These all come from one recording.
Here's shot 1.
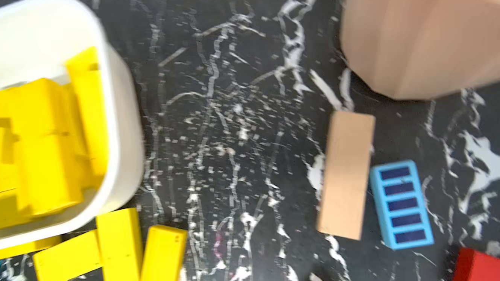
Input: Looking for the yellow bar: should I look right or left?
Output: Left.
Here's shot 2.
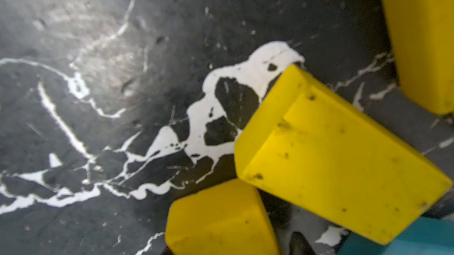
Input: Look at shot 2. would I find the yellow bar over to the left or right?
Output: Right.
